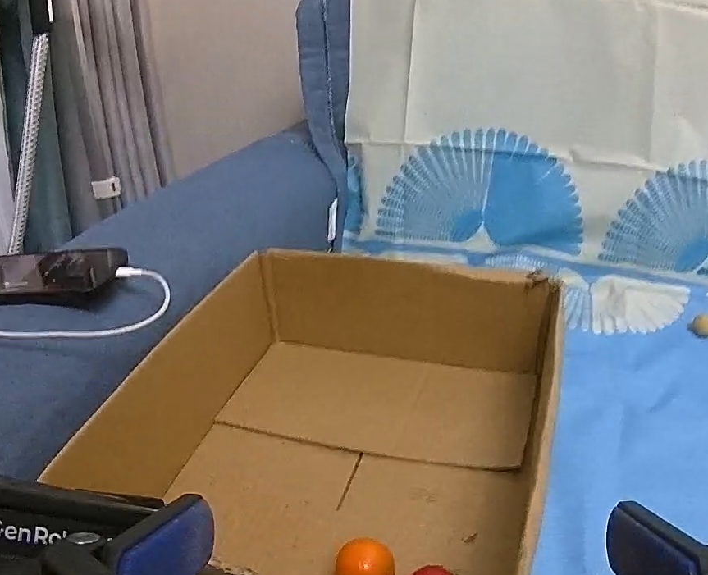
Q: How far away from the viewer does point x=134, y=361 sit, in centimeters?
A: roughly 46.2 cm
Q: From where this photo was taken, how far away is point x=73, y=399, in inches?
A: roughly 16.2 in
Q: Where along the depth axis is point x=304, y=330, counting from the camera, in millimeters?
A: roughly 605 mm
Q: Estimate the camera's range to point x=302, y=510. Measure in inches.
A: roughly 16.7 in
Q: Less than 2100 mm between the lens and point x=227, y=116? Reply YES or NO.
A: YES
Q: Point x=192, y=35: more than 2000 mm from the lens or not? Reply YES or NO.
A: NO
